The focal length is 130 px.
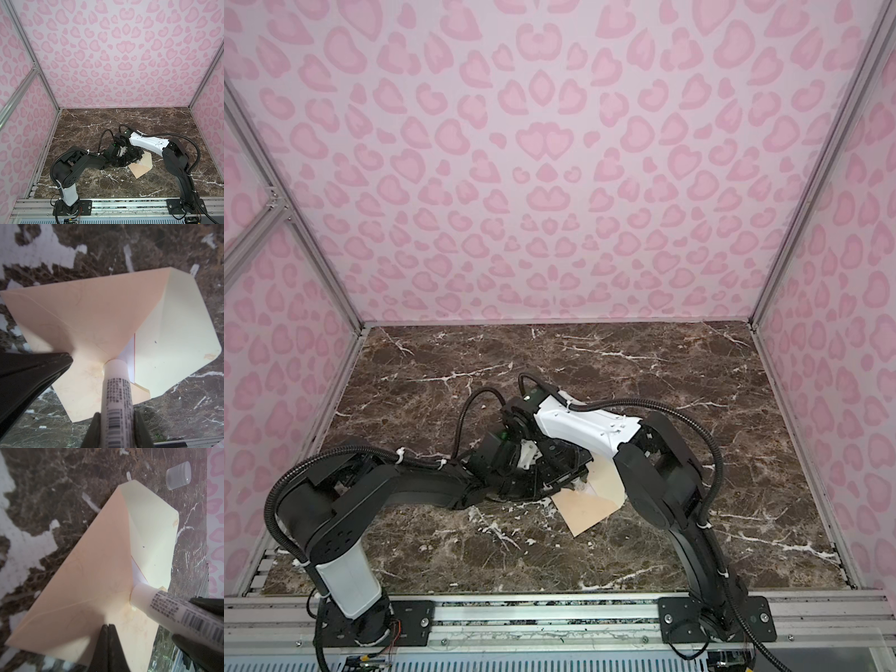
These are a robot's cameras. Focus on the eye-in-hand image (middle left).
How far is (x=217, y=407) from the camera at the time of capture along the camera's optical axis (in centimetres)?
26.0

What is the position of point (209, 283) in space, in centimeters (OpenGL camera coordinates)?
(8.3, 4.2, -10.4)

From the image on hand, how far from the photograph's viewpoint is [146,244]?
81mm

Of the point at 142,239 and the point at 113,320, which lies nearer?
the point at 142,239

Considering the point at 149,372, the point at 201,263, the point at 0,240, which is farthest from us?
the point at 149,372

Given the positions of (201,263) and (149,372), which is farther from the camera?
(149,372)

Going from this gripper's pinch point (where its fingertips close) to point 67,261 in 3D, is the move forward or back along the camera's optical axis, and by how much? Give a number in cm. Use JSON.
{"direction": "back", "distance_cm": 1.7}

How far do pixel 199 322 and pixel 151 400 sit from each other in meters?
0.123

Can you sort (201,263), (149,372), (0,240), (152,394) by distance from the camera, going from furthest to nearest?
1. (152,394)
2. (149,372)
3. (201,263)
4. (0,240)

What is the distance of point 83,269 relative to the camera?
0.267 feet

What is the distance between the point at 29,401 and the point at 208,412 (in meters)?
0.335

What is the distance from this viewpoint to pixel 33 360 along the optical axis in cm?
7.9

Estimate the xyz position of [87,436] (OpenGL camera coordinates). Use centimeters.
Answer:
(-1.3, -5.0, -6.7)

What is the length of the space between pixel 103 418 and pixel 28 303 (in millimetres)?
87

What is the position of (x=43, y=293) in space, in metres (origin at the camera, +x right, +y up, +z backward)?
(-0.044, 0.026, -0.084)

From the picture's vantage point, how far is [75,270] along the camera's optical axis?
8.1cm

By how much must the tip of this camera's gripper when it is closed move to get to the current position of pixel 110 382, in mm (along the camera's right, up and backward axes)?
(-3, 16, -8)

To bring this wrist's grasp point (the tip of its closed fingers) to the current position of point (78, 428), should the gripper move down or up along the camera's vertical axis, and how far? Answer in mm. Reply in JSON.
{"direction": "down", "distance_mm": 75}

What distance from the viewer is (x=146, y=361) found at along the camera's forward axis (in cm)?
13.6

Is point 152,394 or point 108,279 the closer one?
point 108,279

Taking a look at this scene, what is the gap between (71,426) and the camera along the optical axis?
0.582ft

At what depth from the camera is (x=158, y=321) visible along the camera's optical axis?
113mm

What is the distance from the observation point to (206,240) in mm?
86

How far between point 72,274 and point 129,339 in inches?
2.65

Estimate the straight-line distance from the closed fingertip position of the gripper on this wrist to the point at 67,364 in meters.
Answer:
0.048

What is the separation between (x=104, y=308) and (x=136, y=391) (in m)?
0.114

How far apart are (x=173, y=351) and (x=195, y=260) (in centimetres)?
8.2
